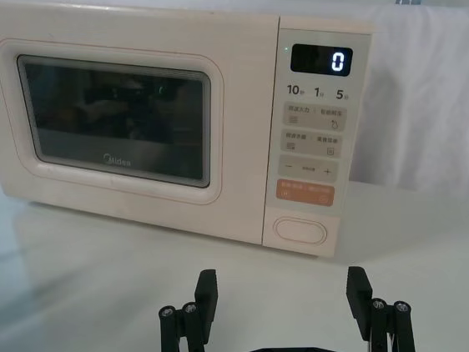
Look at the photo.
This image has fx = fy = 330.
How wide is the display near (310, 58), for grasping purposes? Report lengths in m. 0.023
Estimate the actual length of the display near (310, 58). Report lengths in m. 0.052
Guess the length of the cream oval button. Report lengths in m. 0.056
